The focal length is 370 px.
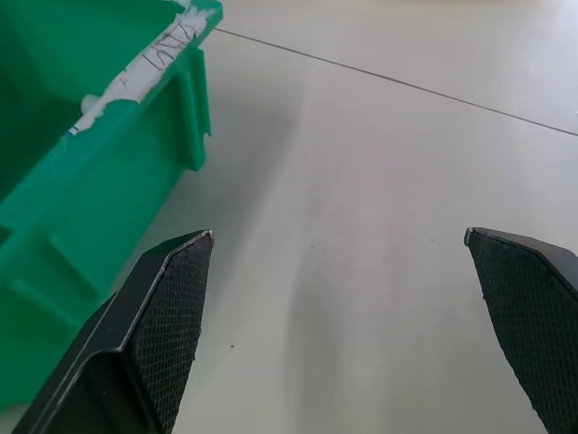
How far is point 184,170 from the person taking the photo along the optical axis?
0.184 metres

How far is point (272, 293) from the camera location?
156mm

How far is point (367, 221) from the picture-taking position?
183mm

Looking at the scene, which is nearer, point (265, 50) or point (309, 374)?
point (309, 374)

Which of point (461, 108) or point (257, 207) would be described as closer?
point (257, 207)

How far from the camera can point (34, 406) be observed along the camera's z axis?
0.163 feet

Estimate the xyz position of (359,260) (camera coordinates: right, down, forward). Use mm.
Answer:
(33, 20, 170)

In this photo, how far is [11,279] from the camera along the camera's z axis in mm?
89

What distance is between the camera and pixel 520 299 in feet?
0.255

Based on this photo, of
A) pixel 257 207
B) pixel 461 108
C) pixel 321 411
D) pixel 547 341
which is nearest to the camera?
pixel 547 341

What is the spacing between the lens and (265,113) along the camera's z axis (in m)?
0.216

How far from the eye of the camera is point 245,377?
0.136 m

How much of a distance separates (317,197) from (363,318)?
6.4 centimetres

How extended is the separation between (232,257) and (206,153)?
0.203 ft

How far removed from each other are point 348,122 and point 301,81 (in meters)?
0.044

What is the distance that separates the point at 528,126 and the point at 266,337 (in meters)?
0.221

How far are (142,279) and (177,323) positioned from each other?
0.040 ft

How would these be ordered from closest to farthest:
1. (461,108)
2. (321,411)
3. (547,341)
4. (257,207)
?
(547,341)
(321,411)
(257,207)
(461,108)

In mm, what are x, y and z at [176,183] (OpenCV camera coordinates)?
(-55, -16, 180)

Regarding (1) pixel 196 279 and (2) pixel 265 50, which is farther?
(2) pixel 265 50

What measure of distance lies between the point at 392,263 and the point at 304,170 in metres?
0.066

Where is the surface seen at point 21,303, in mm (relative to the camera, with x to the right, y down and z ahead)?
(-71, 23, 95)

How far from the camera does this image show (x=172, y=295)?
7.2 cm
